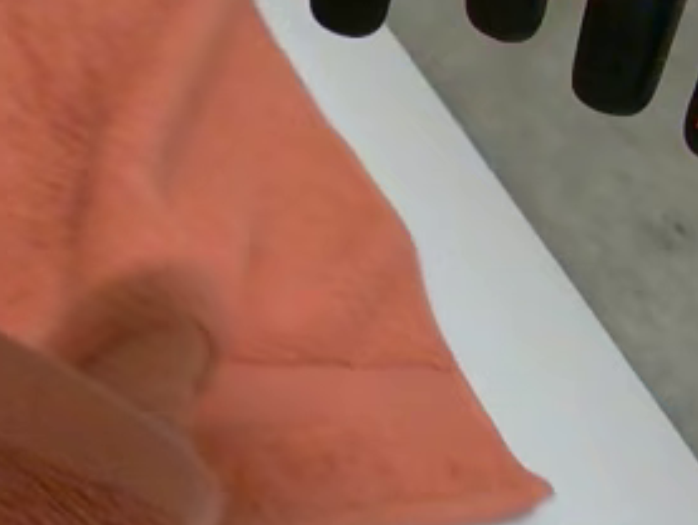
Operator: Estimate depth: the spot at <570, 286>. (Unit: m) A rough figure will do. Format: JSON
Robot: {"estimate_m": 0.68}
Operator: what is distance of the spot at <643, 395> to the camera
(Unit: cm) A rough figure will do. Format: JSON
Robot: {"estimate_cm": 65}
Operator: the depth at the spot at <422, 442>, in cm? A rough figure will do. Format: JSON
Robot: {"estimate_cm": 37}
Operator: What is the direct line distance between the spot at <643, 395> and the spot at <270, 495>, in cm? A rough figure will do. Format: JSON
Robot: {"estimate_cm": 41}
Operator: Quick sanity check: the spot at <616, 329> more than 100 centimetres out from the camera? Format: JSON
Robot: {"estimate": false}
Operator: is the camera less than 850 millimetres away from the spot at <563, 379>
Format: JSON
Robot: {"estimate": true}
